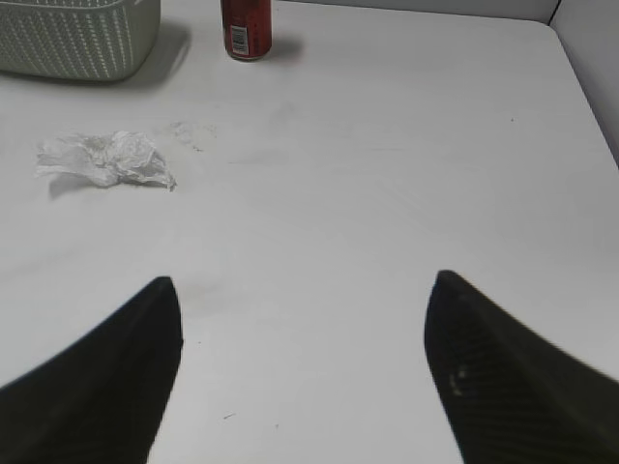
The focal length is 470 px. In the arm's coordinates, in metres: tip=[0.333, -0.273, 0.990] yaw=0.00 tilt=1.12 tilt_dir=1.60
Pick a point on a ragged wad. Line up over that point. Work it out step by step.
Ragged wad: at (107, 159)
Going straight down, the gripper lands: below the picture
Error right in the picture ~ -0.182 m
Error up in the picture ~ 0.252 m
Picture right, in the arm's axes = (cos(yaw), sin(yaw)) = (cos(0.00), sin(0.00)) = (1.000, 0.000)
Picture up, in the arm's axes = (-sin(yaw), cos(yaw)) = (0.000, 1.000)
Move = error right * picture right + error up * picture up = -0.182 * (1.000, 0.000) + 0.252 * (0.000, 1.000) = (-0.182, 0.252) m
New position = tip + move = (0.333, -0.273) + (-0.182, 0.252) = (0.151, -0.021) m
Length of the move = sqrt((-0.182)**2 + 0.252**2) = 0.311 m
Lined up already (within 0.02 m)? 0.311 >= 0.02, so no
